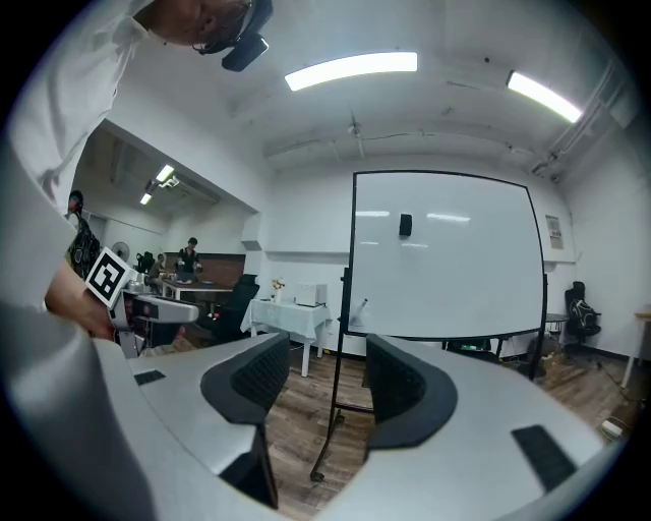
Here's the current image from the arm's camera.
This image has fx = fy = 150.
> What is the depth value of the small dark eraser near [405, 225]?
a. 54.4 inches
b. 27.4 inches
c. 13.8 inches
b
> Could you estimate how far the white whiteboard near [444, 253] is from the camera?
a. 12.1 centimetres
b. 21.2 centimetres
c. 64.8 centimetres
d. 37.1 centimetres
c
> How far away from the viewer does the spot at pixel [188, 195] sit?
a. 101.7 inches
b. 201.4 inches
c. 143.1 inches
c
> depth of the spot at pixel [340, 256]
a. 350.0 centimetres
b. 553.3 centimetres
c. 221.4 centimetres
c
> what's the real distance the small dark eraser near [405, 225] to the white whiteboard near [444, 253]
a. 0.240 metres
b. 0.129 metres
a
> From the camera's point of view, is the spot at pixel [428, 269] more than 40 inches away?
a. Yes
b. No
b
